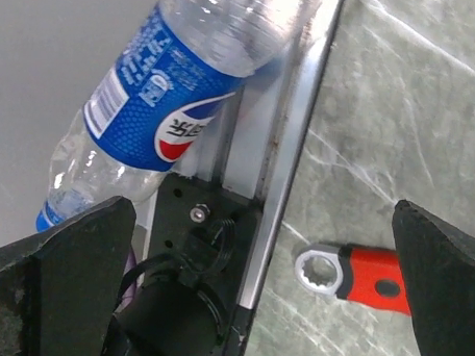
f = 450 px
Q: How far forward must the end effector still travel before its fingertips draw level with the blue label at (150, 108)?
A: 0.068 m forward.
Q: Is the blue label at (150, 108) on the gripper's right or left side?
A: Left, that's it.
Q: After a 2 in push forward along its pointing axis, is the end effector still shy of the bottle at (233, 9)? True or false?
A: True
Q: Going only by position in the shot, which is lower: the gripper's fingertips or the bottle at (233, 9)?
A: In the shot, the gripper's fingertips appear lower than the bottle at (233, 9).
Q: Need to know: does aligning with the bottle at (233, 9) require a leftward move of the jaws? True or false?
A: True
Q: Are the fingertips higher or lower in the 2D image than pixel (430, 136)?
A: In the 2D image, the fingertips appear lower than pixel (430, 136).
